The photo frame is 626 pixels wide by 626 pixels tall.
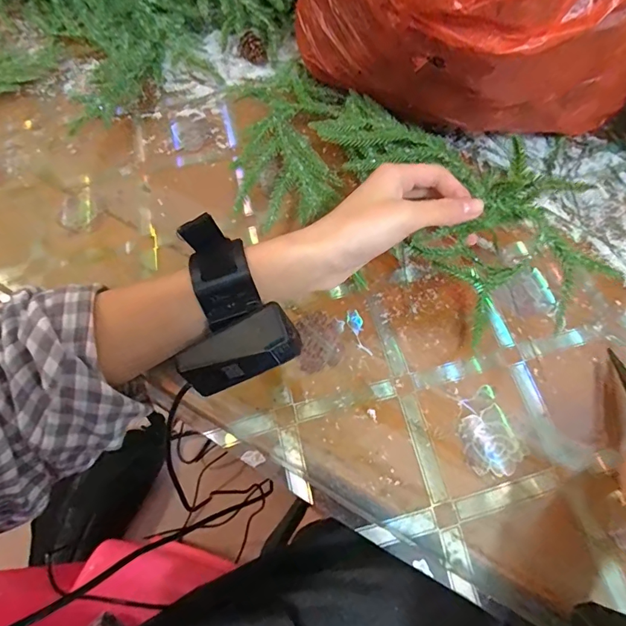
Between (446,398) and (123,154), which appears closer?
(446,398)

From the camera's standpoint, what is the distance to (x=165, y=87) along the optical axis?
44.2 cm

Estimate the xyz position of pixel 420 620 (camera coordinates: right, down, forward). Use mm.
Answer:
(74, 213, 312)

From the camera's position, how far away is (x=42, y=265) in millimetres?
343

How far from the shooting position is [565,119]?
378 mm

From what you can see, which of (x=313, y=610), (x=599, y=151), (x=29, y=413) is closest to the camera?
(x=29, y=413)

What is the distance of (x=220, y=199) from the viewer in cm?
37.0

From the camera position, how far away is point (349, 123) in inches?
14.84

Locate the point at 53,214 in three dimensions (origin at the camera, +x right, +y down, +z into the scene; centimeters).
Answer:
(-21.0, -8.0, 36.4)

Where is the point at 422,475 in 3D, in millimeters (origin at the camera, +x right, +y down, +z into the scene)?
(68, 101, 278)

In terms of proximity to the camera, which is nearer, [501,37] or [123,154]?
[501,37]

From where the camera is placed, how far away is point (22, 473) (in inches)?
10.80

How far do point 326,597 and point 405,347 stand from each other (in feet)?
0.644

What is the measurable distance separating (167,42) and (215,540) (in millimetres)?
634

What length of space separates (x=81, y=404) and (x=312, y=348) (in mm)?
149

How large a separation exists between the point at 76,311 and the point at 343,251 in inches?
6.22

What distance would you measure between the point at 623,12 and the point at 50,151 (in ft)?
1.454

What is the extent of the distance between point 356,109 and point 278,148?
0.245 ft

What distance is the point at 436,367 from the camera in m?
0.312

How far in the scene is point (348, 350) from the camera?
31.8 centimetres

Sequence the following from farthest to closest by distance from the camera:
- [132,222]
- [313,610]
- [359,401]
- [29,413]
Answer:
[132,222]
[313,610]
[359,401]
[29,413]

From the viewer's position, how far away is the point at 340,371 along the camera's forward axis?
30.9 centimetres

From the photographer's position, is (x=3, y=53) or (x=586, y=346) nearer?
(x=586, y=346)
